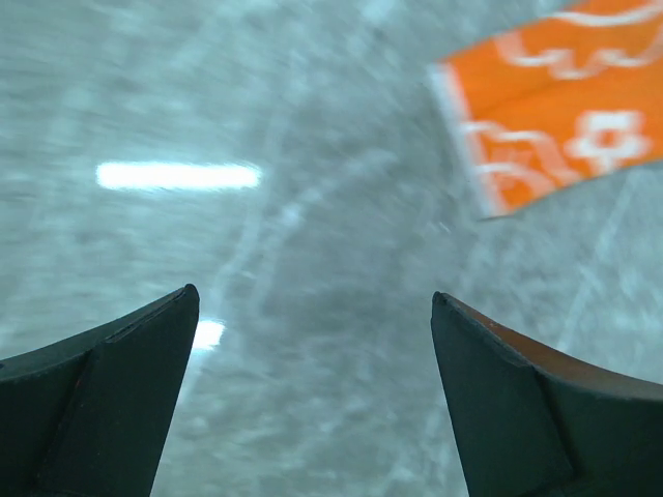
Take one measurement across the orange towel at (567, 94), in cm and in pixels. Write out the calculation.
Actual size ≈ 12.7 cm
Edges: (540, 21), (597, 175)
Size in the image = √((597 − 540)² + (175 − 21)²) = 164 px
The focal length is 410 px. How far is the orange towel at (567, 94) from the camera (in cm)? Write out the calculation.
Distance = focal length × actual size ÷ size in the image = 410 × 12.7 ÷ 164 = 31.8 cm
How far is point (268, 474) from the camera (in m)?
0.318
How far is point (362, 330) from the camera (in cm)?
32.0
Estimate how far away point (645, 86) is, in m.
0.302
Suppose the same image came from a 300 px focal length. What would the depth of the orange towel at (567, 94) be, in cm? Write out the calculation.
Distance = focal length × actual size ÷ size in the image = 300 × 12.7 ÷ 164 = 23.2 cm
